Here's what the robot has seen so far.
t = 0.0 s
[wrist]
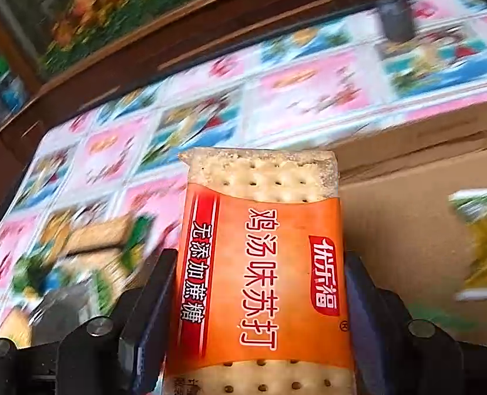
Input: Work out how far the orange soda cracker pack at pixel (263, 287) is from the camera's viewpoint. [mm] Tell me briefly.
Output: 105 mm, roughly.
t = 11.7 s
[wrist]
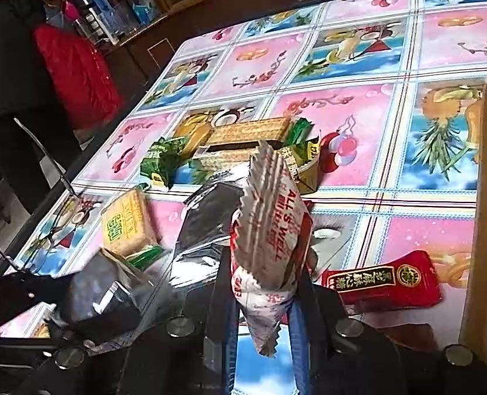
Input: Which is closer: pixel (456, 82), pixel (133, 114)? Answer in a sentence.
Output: Pixel (456, 82) sits closer.
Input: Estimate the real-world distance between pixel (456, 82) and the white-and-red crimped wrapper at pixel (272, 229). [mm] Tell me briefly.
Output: Estimated: 257 mm.
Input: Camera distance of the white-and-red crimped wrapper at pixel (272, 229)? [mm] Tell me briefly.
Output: Maybe 95 mm.
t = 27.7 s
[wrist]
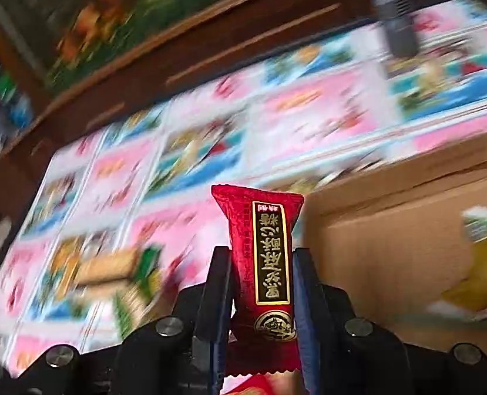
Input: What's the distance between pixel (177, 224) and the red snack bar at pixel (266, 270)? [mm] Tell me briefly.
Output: Roughly 243 mm in a straight line.
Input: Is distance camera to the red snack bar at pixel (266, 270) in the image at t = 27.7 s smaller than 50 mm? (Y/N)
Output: N.
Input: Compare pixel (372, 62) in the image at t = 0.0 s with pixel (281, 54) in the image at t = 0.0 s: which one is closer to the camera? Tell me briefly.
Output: Closer: pixel (372, 62) in the image at t = 0.0 s
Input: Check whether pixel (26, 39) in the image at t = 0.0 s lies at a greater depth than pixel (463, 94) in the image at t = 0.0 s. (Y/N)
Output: Y.
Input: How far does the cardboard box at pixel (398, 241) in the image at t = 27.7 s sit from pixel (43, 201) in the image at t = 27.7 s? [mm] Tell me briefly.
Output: Somewhere around 560 mm.
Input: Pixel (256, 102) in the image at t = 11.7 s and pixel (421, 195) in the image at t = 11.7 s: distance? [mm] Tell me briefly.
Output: Approximately 228 mm.
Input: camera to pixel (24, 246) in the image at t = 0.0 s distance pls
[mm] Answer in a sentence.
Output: I'd say 409 mm.
